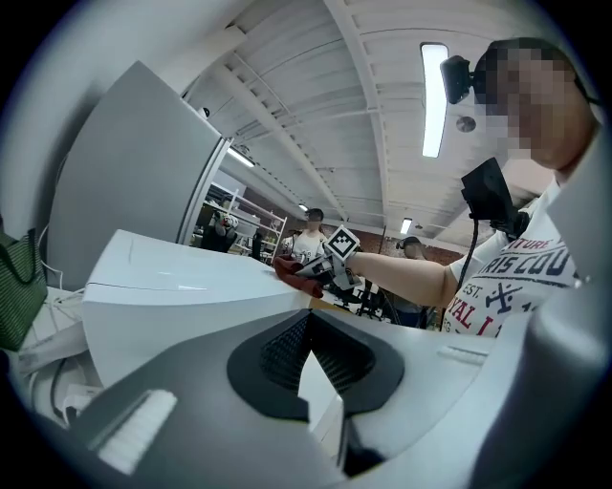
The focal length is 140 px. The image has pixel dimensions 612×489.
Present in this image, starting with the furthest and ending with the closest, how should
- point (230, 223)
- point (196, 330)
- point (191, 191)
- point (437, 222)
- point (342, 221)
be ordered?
point (342, 221), point (437, 222), point (230, 223), point (191, 191), point (196, 330)

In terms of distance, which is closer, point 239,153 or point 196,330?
point 196,330

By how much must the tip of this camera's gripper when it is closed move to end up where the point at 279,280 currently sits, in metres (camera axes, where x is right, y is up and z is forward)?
(-0.080, -0.051, 0.262)

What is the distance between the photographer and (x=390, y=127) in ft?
4.685

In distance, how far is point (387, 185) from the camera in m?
2.467

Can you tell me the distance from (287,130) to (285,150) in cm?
52.4

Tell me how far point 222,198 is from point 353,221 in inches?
159.14

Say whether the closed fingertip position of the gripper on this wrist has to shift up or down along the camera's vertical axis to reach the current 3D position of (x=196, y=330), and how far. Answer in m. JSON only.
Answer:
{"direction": "down", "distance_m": 0.057}

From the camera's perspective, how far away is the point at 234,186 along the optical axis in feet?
13.457

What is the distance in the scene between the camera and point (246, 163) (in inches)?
104.06

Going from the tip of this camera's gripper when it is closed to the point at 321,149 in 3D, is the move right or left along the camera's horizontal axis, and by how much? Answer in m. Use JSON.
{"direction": "right", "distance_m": 0.256}

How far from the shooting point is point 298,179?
140.75 inches

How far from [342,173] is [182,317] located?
10.662 feet

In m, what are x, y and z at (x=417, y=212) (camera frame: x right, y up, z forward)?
(2.860, 0.743, 3.181)

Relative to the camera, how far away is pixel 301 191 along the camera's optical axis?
14.012 ft

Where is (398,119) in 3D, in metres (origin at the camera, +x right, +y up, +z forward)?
(1.114, 1.485, 1.273)

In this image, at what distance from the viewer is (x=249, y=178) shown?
3.837 meters

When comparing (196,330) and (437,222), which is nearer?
(196,330)

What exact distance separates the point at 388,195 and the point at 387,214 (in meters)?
1.064

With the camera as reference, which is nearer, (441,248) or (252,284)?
(252,284)

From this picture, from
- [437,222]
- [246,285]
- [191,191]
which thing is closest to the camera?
[246,285]

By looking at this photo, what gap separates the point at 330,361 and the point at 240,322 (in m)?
0.169

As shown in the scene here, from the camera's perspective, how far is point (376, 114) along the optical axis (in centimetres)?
120.0

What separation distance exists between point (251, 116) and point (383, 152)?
216.3cm

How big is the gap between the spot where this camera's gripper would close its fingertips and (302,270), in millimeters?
264

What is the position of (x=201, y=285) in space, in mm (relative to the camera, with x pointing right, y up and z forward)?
(-155, -65, 179)

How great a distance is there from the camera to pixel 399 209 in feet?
11.201
